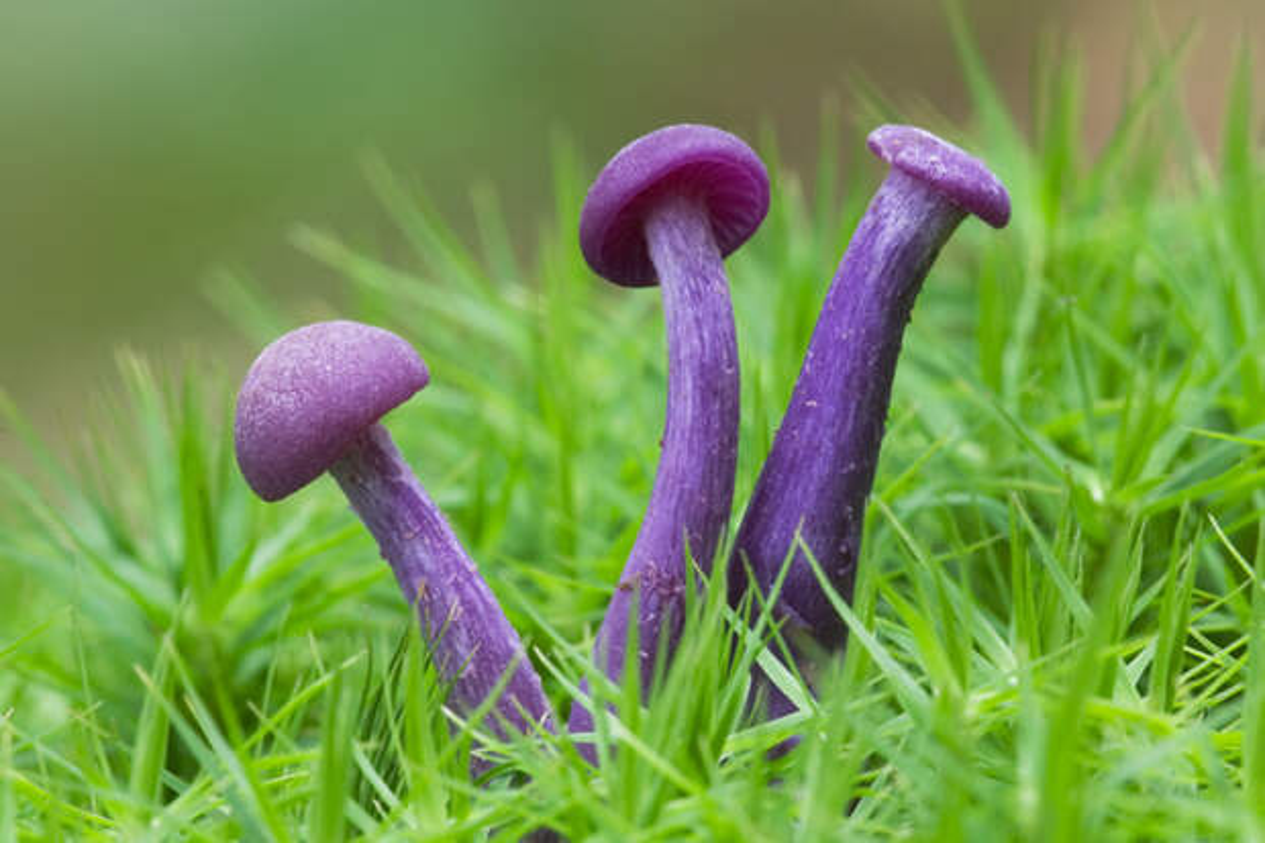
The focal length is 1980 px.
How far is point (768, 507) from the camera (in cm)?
19.3
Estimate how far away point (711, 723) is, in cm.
17.0
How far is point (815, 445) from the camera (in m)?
0.192
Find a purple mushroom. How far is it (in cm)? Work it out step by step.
Location: (698, 456)
Edges: (588, 750), (686, 125)
Size in pixels = √((686 − 588)² + (750 − 125)²) = 633 px
Actual size ≈ 6.2 cm
Depth = focal length × actual size / size in pixels = 1980 × 6.2 / 633 = 19.4 cm
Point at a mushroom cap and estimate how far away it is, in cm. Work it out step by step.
Location: (317, 401)
Edges: (239, 466), (398, 337)
Size in pixels = √((398 − 239)² + (466 − 337)²) = 205 px
Actual size ≈ 1.9 cm
Depth = focal length × actual size / size in pixels = 1980 × 1.9 / 205 = 18.4 cm
